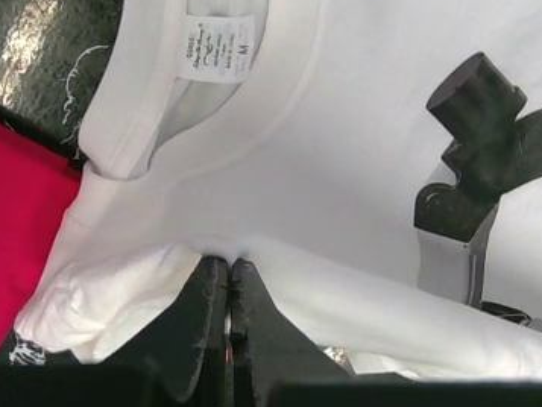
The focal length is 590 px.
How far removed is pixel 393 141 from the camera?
0.294 meters

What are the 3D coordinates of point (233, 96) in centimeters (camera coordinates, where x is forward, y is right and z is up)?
(26.8, -1.7, 4.9)

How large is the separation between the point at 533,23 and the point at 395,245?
126mm

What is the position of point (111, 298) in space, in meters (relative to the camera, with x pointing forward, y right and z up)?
(0.197, -0.054, -0.032)

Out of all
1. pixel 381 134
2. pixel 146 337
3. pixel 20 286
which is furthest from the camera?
pixel 381 134

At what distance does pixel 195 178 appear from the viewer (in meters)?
0.280

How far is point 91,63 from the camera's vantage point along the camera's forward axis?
258mm

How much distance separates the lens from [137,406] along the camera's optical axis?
35mm

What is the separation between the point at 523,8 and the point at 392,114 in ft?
0.257

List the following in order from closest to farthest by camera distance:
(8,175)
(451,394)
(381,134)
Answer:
(451,394), (8,175), (381,134)

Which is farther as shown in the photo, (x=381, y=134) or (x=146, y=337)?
(x=381, y=134)

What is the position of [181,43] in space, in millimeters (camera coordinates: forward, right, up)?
(249, -38, 68)

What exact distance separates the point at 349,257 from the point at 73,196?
142mm

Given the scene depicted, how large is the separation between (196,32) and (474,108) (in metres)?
0.141

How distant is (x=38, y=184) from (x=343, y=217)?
0.147m

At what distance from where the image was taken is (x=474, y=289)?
32.9 cm

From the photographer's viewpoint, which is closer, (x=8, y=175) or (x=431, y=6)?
(x=8, y=175)

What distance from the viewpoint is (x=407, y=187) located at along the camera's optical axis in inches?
11.91

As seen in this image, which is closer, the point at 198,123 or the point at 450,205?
the point at 198,123

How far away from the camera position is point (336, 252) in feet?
1.011

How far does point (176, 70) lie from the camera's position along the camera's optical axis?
247mm

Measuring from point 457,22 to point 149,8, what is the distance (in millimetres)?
143

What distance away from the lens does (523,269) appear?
0.330 m
